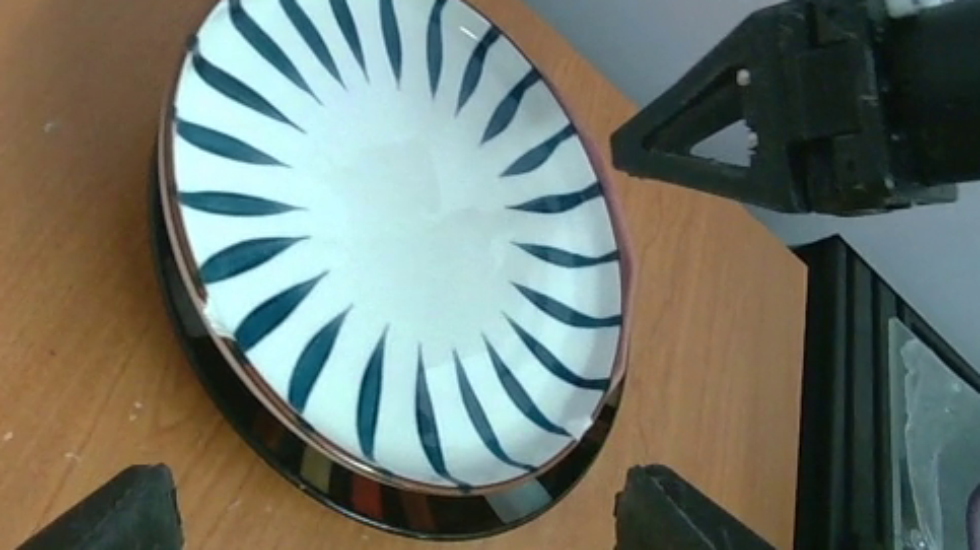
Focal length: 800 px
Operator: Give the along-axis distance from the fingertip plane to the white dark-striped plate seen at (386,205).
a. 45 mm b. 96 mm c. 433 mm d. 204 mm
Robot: d
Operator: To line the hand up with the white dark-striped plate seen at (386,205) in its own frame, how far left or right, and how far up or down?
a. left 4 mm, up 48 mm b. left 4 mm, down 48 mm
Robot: b
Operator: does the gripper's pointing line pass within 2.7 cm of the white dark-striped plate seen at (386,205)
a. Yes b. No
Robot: b
